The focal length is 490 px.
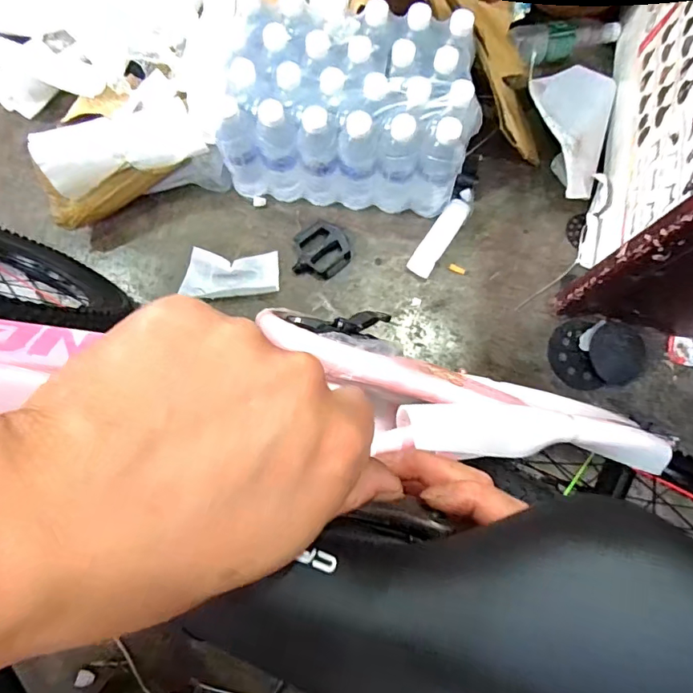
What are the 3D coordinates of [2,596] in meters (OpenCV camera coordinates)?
(-0.073, 0.053, 0.105)

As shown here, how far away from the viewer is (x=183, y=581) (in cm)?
12.5

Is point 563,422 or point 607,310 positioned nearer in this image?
point 563,422

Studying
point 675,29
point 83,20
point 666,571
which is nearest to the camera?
point 666,571

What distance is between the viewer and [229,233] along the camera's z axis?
882mm

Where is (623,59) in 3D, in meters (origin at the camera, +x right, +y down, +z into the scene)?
(0.515, -0.533, 0.916)

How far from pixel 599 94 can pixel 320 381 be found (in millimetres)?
1023

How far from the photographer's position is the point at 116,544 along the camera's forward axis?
117mm

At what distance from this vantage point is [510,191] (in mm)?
919

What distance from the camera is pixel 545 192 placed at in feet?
2.960

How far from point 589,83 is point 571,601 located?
1.049 metres

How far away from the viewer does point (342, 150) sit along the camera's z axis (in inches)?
29.25

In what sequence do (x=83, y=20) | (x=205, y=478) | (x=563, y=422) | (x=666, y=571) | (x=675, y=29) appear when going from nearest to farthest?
(x=205, y=478) → (x=666, y=571) → (x=563, y=422) → (x=675, y=29) → (x=83, y=20)

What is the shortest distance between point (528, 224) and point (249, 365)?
85.1 cm

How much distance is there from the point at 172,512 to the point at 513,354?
0.746 m

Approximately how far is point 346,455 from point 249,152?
0.695 metres

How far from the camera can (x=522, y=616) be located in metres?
0.176

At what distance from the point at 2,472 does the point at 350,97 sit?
71.0 centimetres

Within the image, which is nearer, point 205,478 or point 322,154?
point 205,478

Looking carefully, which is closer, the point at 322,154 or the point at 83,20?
the point at 322,154

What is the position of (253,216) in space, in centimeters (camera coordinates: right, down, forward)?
(-16.6, -23.4, 88.9)

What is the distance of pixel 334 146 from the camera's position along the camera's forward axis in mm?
738

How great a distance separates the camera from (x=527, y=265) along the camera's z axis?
876 millimetres
